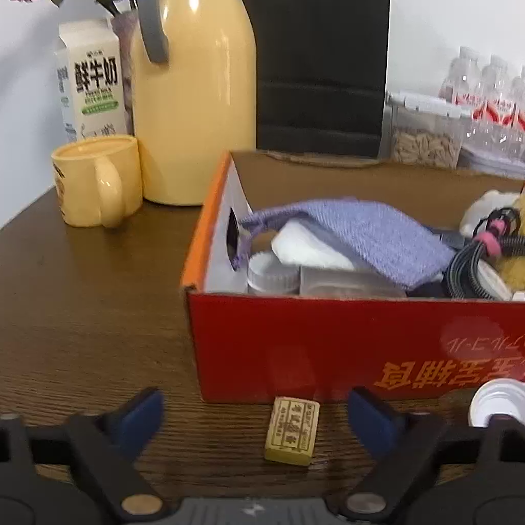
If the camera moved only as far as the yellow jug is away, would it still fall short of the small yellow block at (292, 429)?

no

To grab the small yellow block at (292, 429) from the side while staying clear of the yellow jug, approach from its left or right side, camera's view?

right

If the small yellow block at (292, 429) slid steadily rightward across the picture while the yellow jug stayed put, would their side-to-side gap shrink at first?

no

